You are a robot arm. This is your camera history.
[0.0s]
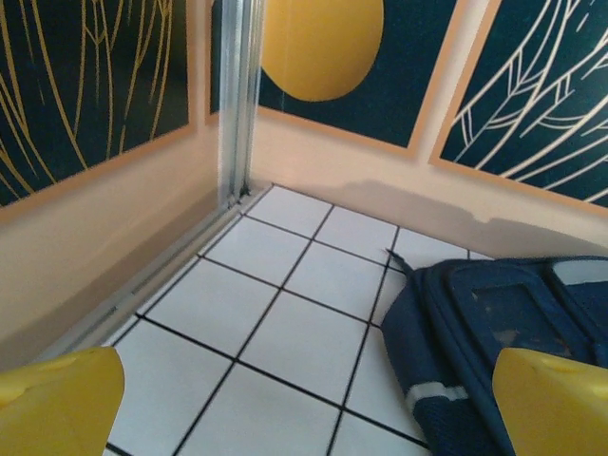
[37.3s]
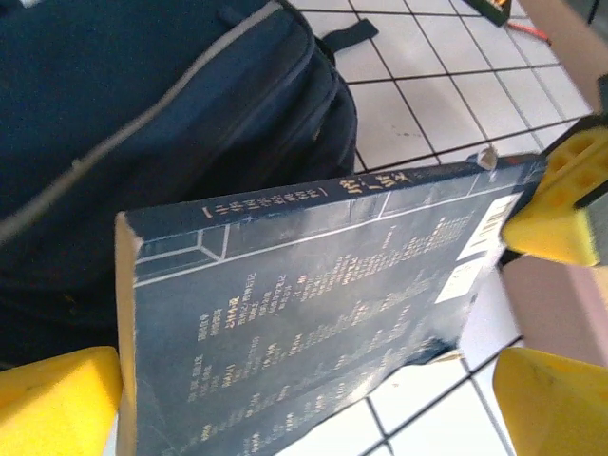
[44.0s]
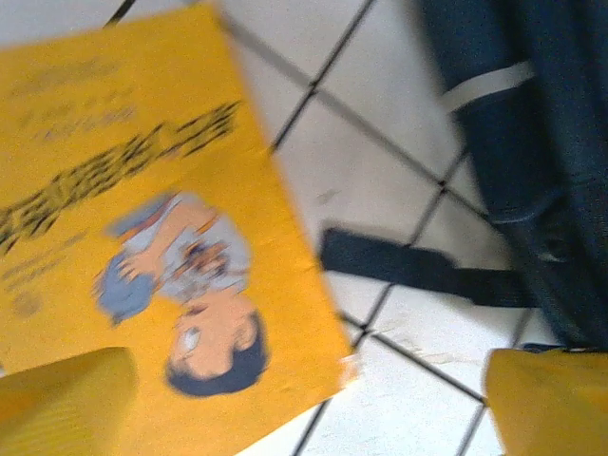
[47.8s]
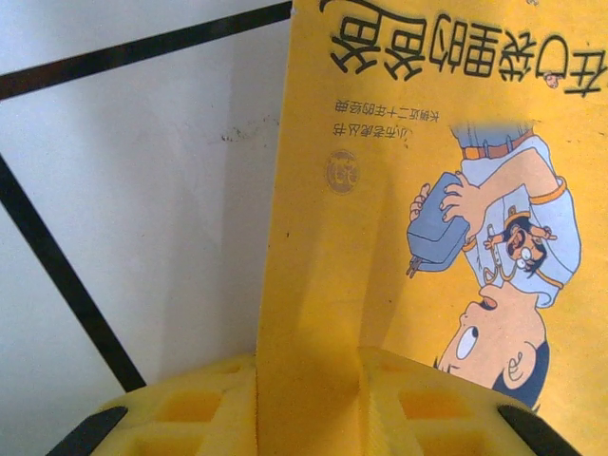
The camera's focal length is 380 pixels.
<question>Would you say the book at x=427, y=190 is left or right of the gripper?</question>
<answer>Measured against the claw, the book at x=427, y=190 lies right.</answer>
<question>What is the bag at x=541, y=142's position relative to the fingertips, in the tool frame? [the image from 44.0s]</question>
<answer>The fingertips will meet the bag at x=541, y=142 after a gripper-frame move of 5.0 inches right, 1.0 inches up and 5.2 inches forward.</answer>
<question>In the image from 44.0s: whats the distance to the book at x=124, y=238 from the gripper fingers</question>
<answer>Straight-line range from the fingertips to the book at x=124, y=238: 4.6 inches.</answer>
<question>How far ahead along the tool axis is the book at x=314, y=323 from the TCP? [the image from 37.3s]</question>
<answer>The along-axis distance from the fingertips to the book at x=314, y=323 works out to 1.3 inches.</answer>
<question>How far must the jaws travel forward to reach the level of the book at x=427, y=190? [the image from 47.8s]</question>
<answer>Projected onto the approach axis, the distance from the fingertips to the book at x=427, y=190 comes to 0.8 inches.</answer>
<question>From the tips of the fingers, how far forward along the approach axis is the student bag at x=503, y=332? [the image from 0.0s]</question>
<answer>The remaining forward travel before the fingers are even with the student bag at x=503, y=332 is 7.3 inches.</answer>
